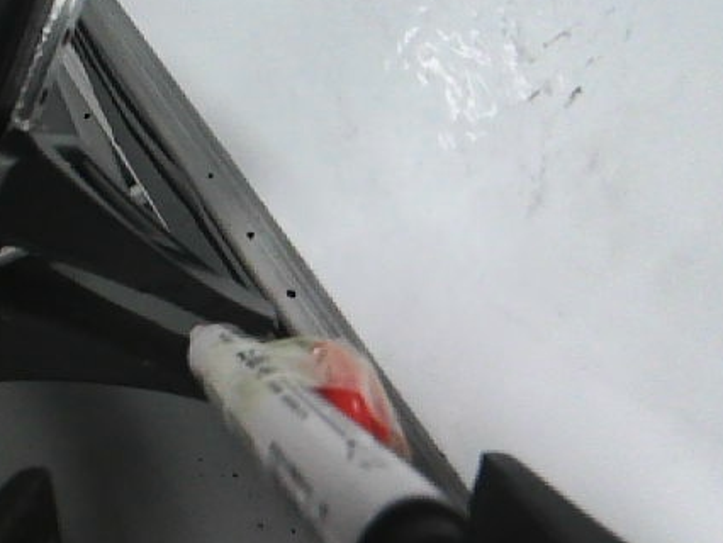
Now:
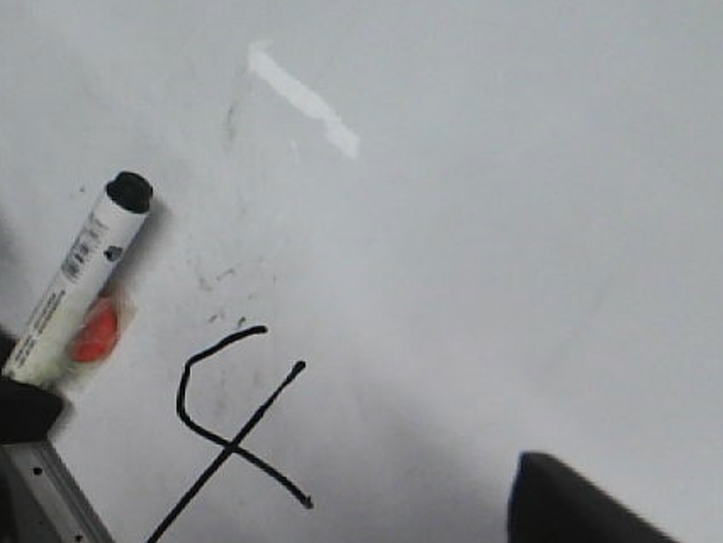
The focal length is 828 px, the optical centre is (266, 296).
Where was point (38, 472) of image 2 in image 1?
[292, 297]
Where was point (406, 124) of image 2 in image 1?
out of view
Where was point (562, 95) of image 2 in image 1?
out of view
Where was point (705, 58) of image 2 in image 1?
out of view
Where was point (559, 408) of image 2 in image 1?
out of view
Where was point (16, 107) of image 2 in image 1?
out of view
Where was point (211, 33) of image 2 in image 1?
out of view
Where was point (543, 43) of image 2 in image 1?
out of view
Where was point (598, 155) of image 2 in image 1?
out of view
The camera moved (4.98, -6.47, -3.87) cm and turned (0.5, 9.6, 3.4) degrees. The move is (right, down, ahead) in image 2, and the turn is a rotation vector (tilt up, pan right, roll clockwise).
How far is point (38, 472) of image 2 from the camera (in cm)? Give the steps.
Match in image 1: (292, 297)
Lens distortion: small
Without the rotation = (292, 297) rotated by (-0.5, -9.6, -3.4) degrees = (153, 307)
Parallax in y = 307 - 472 = -165 px
Pixels from centre = 307 - 296 = 11 px
Depth = (focal length × move down - pixels from centre × move ahead) / parallax = (828 × (-6.47) - 11 × (-3.87)) / (-165) = (-5357.16 - (-42.57)) / (-165) = -5314.59 / (-165) = 32.2 cm
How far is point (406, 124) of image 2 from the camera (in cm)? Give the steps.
Match in image 1: out of view, so can't triangulate
Estimated depth ≈ 24.3 cm
